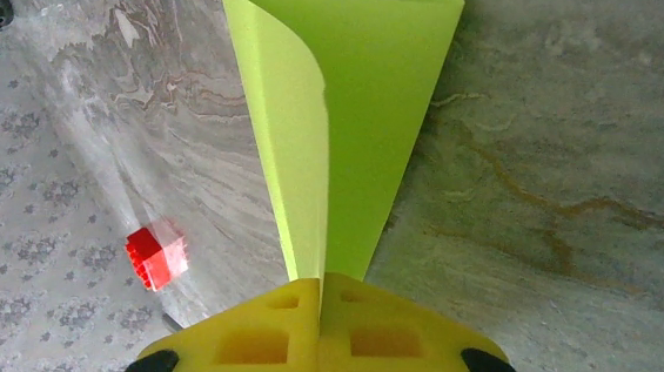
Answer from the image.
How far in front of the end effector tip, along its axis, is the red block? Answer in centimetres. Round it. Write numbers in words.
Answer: twenty-six centimetres
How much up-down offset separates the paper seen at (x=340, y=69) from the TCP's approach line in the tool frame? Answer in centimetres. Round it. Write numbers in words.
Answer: four centimetres up
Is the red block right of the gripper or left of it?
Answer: left
